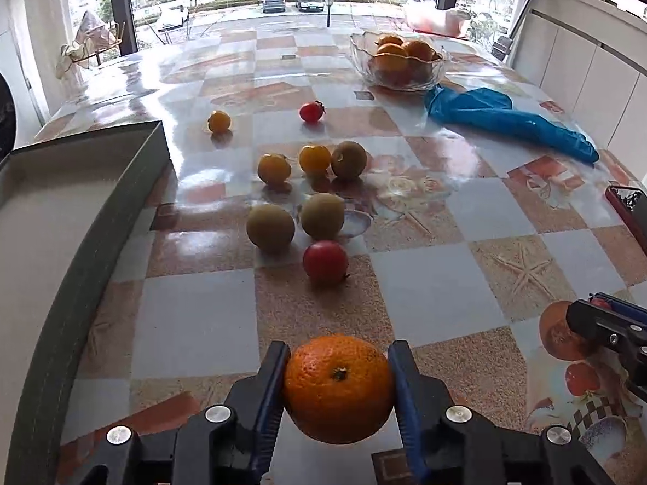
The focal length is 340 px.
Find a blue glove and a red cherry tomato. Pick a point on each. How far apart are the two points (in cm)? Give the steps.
Blue glove: pixel (486, 109), depth ≈ 29.9 cm
Red cherry tomato: pixel (324, 260), depth ≈ 16.7 cm
Difference in the image plane ≈ 22.3 cm
Depth difference = 29.9 − 16.7 = 13.2 cm
Distance = √(difference in the image plane² + depth difference²) = √(22.3² + 13.2²) = 25.9 cm
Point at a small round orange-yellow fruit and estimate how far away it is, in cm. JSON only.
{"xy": [273, 169], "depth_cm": 21.8}
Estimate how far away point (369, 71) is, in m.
0.341
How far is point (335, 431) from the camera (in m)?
0.093
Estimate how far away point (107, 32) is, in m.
0.960
